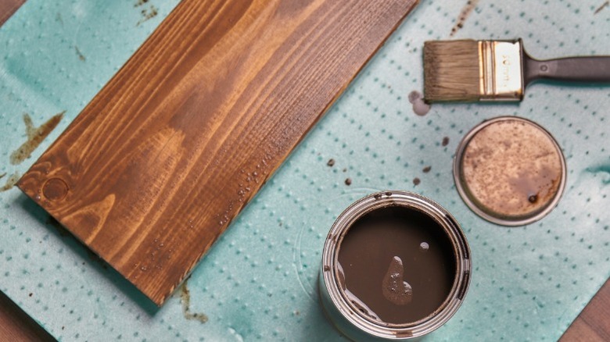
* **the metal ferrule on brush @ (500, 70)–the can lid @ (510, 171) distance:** 86 millimeters.
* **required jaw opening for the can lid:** 97 millimeters.
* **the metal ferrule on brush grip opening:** 50 millimeters.
